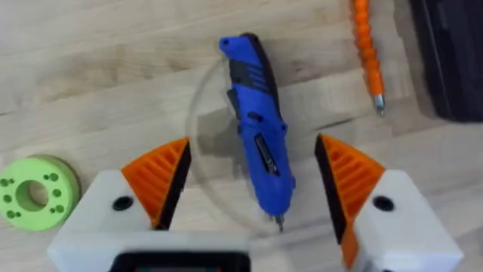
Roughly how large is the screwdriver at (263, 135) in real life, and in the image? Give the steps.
Actual size: about 20.5 cm
Edge pixels: (237, 36), (284, 213)
Apparent size = sqrt((284 - 237)^2 + (213 - 36)^2) = 183 px
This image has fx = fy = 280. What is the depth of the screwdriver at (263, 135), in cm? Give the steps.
Depth = focal length * actual size / apparent size = 280 * 20.5 / 183 = 31.4 cm
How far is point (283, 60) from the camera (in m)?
0.34
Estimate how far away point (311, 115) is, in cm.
34.2
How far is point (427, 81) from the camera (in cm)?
33.9
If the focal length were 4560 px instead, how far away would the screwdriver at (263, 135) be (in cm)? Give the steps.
Depth = focal length * actual size / apparent size = 4560 * 20.5 / 183 = 510.8 cm
